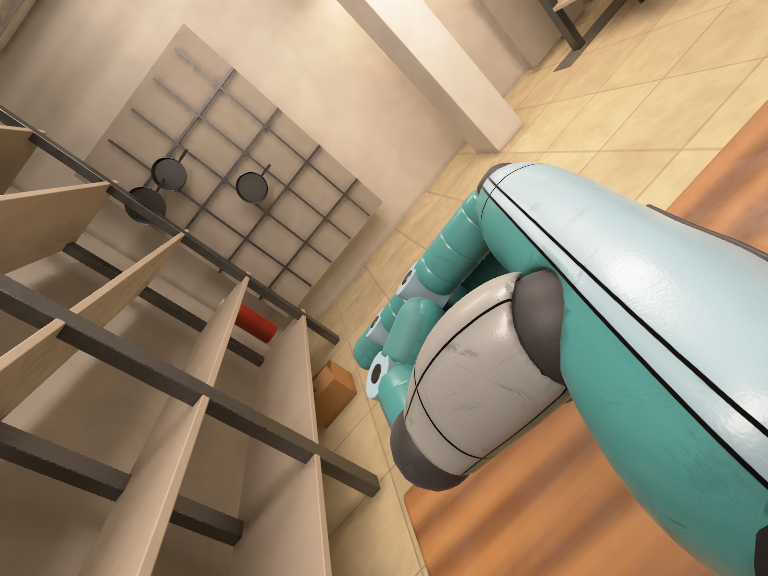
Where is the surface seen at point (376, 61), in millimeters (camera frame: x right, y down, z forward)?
(-62, -1881, 3247)

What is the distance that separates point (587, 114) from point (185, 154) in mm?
2694

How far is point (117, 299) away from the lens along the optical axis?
187.3 cm

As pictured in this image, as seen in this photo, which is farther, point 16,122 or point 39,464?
point 16,122

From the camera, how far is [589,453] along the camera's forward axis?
0.33 metres

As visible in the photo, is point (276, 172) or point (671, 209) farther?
point (276, 172)

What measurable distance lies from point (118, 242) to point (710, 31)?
4087 millimetres

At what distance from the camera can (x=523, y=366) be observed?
84 mm

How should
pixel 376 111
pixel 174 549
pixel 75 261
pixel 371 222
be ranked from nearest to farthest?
pixel 174 549 < pixel 75 261 < pixel 376 111 < pixel 371 222

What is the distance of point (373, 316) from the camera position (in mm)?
2875

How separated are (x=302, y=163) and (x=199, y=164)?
0.78 m

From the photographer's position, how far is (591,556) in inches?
11.09

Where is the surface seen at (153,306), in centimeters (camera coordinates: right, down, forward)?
(-174.2, 14.0, 295.5)

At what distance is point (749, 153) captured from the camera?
14.93 inches

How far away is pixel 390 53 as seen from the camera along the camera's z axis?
110.49 inches

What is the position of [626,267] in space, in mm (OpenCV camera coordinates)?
(44, -4, 71)

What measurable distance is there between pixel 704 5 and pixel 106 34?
3.75 meters

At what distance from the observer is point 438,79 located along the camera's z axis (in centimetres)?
264.3

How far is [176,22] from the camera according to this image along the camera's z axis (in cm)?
287.1

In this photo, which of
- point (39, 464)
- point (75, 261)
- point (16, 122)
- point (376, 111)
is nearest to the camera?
point (39, 464)

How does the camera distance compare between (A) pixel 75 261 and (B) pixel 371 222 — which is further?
(B) pixel 371 222

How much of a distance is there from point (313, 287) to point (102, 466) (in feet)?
7.88

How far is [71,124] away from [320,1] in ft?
6.88
